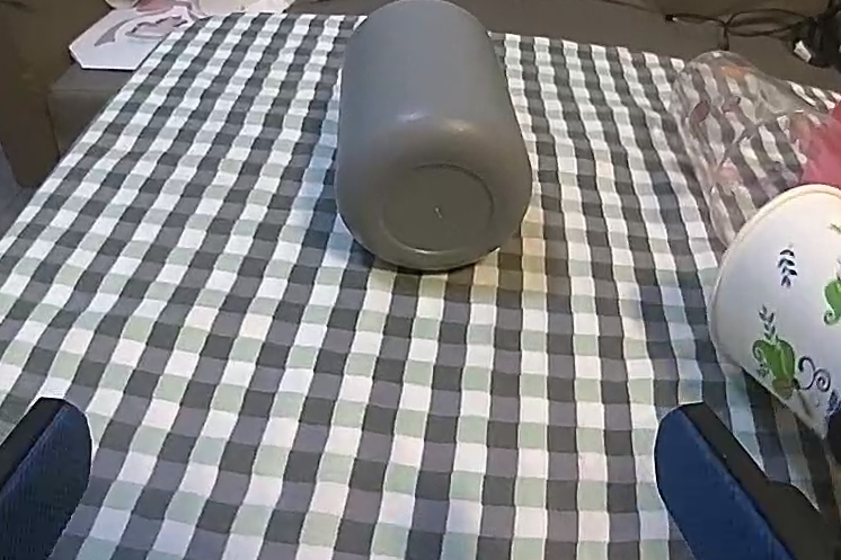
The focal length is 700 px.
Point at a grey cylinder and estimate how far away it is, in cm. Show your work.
Pixel: (431, 163)
Edge pixels: (338, 135), (521, 135)
Apparent span = 521 - 338 = 183 px
Real span ≈ 6.2 cm
Distance from the camera = focal length * real span / apparent span = 700 * 6.2 / 183 = 23.7 cm
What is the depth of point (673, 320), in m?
0.24
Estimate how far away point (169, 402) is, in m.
0.20
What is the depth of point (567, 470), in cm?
19.1
